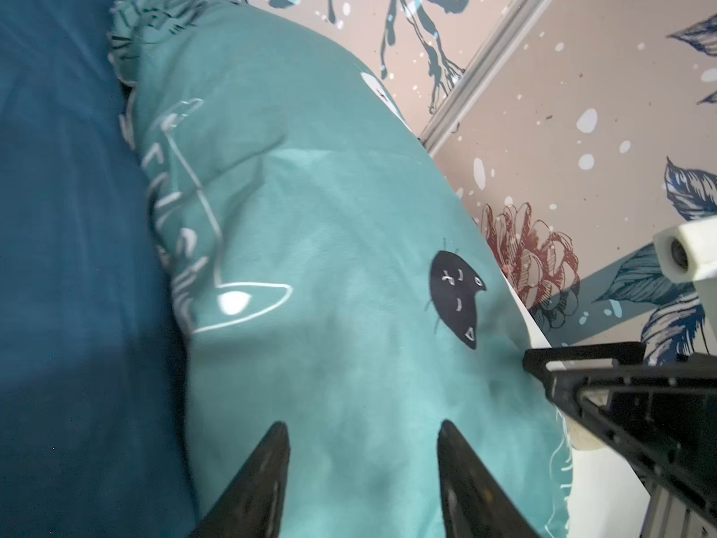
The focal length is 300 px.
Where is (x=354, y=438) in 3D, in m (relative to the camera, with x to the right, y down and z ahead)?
(-0.002, 0.077, 0.148)

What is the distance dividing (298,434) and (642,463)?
0.175m

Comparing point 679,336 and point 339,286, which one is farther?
point 679,336

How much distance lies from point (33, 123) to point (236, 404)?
0.176 m

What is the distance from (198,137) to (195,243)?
3.07 inches

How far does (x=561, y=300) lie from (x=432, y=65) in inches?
19.41

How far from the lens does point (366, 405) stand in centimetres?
15.5

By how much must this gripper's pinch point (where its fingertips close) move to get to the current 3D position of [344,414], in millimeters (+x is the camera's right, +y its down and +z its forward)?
(-7, 19, 55)

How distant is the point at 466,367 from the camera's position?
0.208 m

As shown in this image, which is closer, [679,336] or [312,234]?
[312,234]

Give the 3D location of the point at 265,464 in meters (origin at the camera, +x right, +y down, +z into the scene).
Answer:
(-0.023, 0.045, 0.076)

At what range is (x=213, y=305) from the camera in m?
0.149

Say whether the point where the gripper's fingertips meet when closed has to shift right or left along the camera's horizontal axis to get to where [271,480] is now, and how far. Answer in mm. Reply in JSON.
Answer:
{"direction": "left", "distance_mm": 22}

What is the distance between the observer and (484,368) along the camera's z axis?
0.224 metres

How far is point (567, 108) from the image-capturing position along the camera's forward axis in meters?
0.522

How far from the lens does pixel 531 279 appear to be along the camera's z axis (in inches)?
23.83

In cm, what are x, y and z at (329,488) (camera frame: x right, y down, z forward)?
(-1.3, 9.4, 14.0)

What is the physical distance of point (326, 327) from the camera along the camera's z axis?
0.532ft

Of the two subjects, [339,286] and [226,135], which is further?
[226,135]

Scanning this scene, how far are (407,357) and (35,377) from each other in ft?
0.540

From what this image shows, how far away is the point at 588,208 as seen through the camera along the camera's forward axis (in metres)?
0.519

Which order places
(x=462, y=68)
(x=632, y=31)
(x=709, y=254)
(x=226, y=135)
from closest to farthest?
1. (x=709, y=254)
2. (x=226, y=135)
3. (x=632, y=31)
4. (x=462, y=68)

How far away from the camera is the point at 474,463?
0.248 ft

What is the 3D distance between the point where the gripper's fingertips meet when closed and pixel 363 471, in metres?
0.063

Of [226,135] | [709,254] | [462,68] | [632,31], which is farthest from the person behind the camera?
[462,68]

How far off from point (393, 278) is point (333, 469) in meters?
0.103

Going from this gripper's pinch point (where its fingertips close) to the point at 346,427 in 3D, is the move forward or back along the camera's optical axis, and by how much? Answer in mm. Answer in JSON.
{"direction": "forward", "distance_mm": 53}
